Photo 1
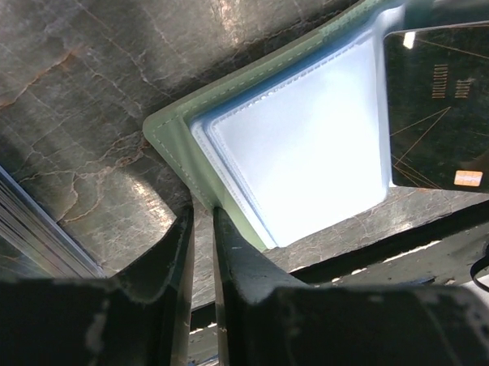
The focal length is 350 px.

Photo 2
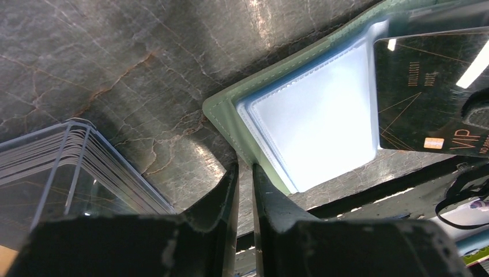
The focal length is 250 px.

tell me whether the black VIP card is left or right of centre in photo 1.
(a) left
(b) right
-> b
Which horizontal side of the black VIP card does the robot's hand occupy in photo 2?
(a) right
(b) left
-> b
